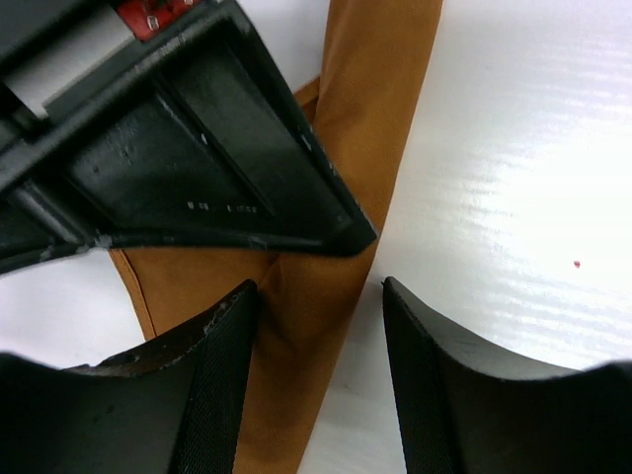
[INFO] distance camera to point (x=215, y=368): 3.7in
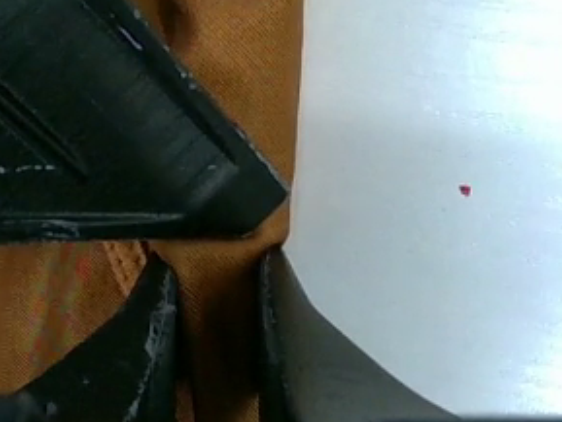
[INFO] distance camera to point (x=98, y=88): 4.2in
